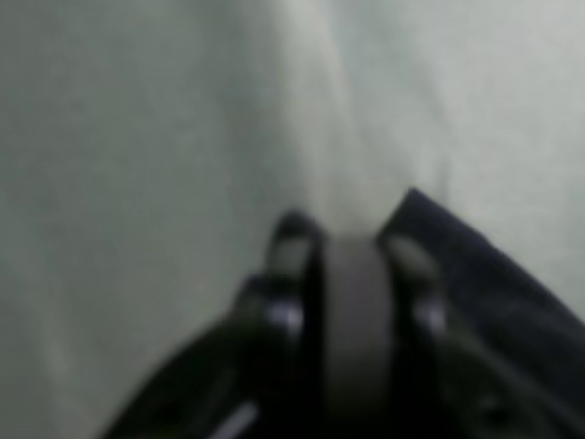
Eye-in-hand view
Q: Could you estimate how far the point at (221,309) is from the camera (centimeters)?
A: 21.0 cm.
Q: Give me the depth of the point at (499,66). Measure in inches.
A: 10.7 in.
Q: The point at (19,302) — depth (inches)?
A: 8.1 in.
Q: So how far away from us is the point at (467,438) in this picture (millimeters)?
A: 84 mm.
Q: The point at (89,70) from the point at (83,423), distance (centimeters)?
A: 10.9 cm.
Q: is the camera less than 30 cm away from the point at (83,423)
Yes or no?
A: Yes.
